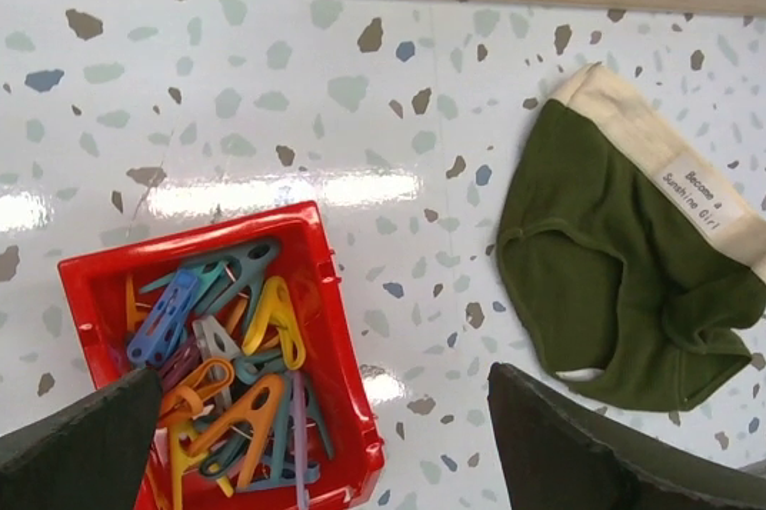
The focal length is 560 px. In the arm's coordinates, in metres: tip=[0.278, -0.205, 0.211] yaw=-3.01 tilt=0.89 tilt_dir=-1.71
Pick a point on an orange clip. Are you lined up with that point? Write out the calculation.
Orange clip: at (256, 407)
Where the gripper would land if lowered vertically: (235, 326)
Gap right in the picture ~ 0.007 m
Gap up in the picture ~ -0.041 m
Picture right, in the arm's axes = (cos(yaw), sin(yaw)) = (cos(-3.01), sin(-3.01)) = (-0.991, -0.131)
Picture up, in the arm's axes = (-sin(yaw), cos(yaw)) = (0.131, -0.991)
Move = gap right * picture right + gap up * picture up = 0.007 * (-0.991, -0.131) + (-0.041) * (0.131, -0.991) = (-0.012, 0.040) m
New position = tip + move = (0.278, -0.205) + (-0.012, 0.040) = (0.266, -0.165) m
Distance to move = sqrt((-0.012)**2 + 0.040**2) = 0.042 m
Lined up (within 0.02 m)? 0.042 >= 0.02, so no
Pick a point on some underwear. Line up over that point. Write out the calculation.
Underwear: at (635, 257)
Where the gripper would land if lowered vertically: (235, 326)
Gap right in the picture ~ 0.303 m
Gap up in the picture ~ 0.047 m
Picture right, in the arm's axes = (cos(yaw), sin(yaw)) = (cos(-3.01), sin(-3.01)) = (-0.991, -0.131)
Picture up, in the arm's axes = (-sin(yaw), cos(yaw)) = (0.131, -0.991)
Move = gap right * picture right + gap up * picture up = 0.303 * (-0.991, -0.131) + 0.047 * (0.131, -0.991) = (-0.294, -0.086) m
New position = tip + move = (0.278, -0.205) + (-0.294, -0.086) = (-0.016, -0.291) m
Distance to move = sqrt((-0.294)**2 + (-0.086)**2) = 0.306 m
Lined up before the move (within 0.02 m)? 0.306 >= 0.02, so no
